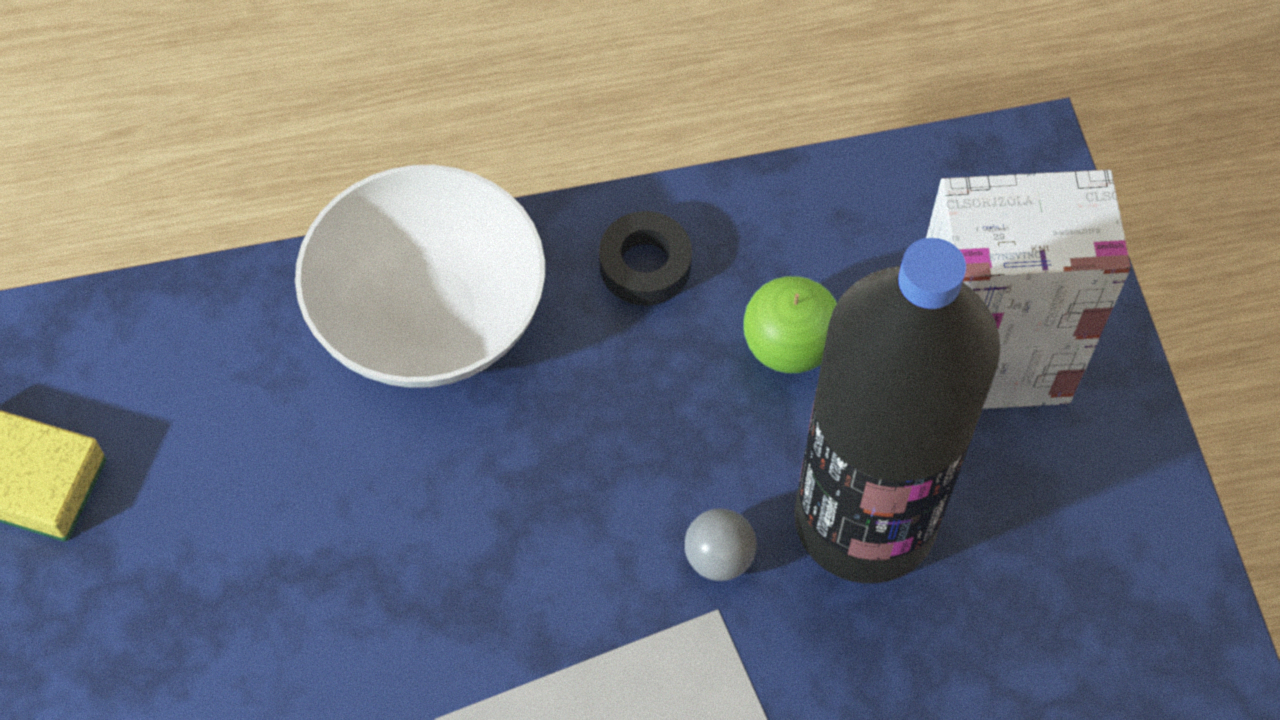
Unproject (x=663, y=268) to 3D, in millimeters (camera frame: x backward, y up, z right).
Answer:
(-1283, 59, 15)

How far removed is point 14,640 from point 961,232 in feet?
1.979

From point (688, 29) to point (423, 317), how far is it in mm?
1005

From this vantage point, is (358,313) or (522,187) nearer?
(358,313)

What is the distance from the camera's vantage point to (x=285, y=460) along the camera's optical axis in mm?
1243

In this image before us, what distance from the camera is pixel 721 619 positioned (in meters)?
1.196

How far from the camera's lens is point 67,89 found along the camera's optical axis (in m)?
2.173

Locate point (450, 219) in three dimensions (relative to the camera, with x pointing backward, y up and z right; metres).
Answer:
(-1.299, 0.091, -0.123)

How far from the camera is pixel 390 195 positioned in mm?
1288

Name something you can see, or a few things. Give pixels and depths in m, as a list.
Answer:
- bowl (420, 275): 1.298 m

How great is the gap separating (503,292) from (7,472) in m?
0.323

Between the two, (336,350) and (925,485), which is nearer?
(925,485)

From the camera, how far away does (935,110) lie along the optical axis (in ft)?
7.100

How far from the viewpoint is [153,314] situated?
50.74 inches

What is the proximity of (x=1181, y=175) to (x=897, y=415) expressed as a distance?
4.046ft

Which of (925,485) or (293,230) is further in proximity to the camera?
(293,230)

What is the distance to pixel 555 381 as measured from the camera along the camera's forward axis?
126.8cm

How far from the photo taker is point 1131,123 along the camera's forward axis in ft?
7.077
